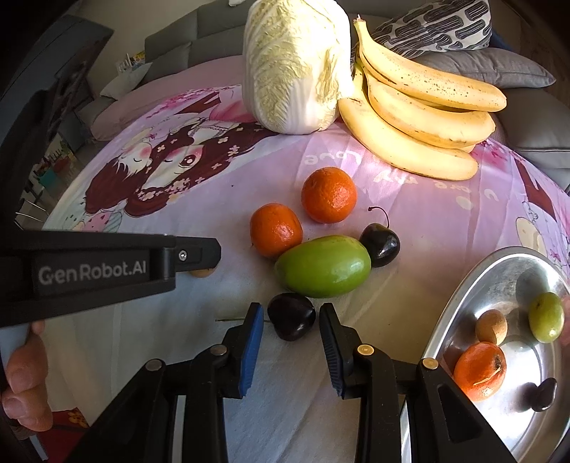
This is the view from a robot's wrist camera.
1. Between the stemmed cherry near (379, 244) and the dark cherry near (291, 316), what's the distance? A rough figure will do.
69 mm
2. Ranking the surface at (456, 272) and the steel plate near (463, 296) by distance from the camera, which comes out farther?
the surface at (456, 272)
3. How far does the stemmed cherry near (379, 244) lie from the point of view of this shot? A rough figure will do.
127 mm
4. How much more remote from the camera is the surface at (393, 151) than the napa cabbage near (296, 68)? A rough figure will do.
39 mm
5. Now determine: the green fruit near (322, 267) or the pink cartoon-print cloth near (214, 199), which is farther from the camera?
the pink cartoon-print cloth
